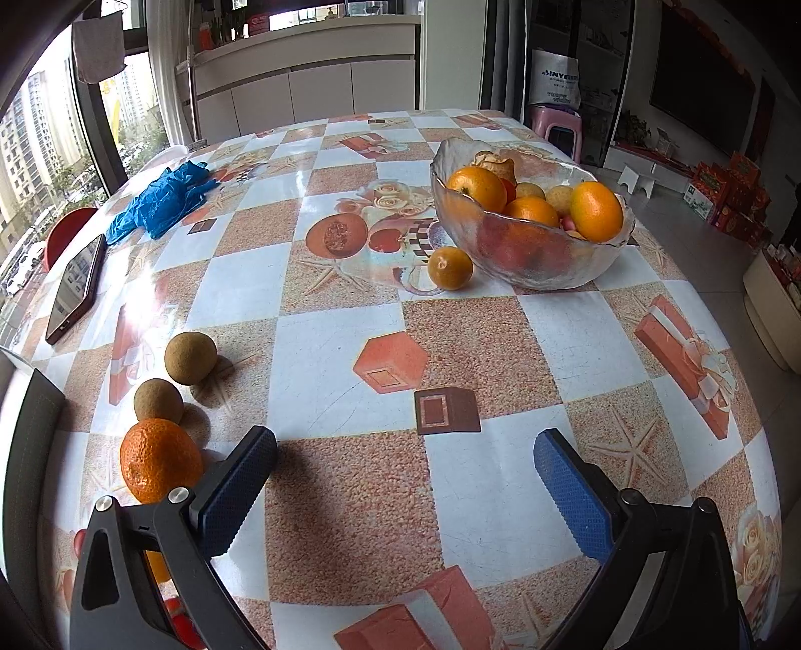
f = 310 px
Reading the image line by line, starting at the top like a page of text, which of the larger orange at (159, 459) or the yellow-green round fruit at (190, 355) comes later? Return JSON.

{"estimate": "the larger orange"}

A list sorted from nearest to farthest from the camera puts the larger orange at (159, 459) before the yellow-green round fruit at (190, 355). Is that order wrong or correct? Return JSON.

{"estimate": "correct"}

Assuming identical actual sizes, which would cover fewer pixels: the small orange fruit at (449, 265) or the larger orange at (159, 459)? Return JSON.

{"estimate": "the small orange fruit"}

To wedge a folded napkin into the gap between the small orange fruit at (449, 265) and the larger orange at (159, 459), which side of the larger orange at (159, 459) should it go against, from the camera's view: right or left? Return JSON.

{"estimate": "right"}

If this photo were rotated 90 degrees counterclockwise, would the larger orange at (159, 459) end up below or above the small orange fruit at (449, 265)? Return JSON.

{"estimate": "below"}

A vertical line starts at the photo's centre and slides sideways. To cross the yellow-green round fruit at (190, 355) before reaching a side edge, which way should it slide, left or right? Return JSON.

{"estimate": "left"}

